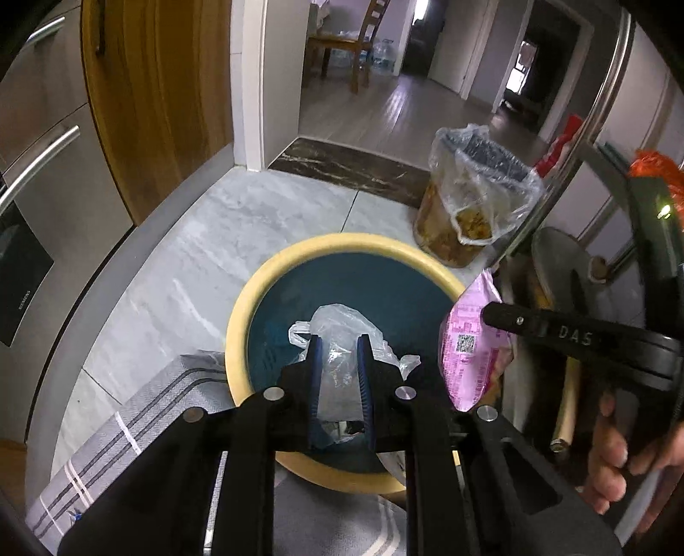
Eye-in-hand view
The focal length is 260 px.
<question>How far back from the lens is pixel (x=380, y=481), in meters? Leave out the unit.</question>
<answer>0.149</answer>
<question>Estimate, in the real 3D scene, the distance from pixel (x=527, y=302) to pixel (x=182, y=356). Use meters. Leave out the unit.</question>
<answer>0.610</answer>
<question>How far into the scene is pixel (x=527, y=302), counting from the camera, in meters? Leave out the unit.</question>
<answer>0.459</answer>
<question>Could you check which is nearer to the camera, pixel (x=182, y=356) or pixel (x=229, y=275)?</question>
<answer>pixel (x=182, y=356)</answer>
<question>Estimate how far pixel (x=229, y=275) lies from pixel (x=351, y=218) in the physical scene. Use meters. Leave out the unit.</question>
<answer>0.353</answer>
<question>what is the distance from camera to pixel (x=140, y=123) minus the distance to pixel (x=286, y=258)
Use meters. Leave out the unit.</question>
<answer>0.090</answer>
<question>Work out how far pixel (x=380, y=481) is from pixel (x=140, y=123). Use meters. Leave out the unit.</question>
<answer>0.667</answer>
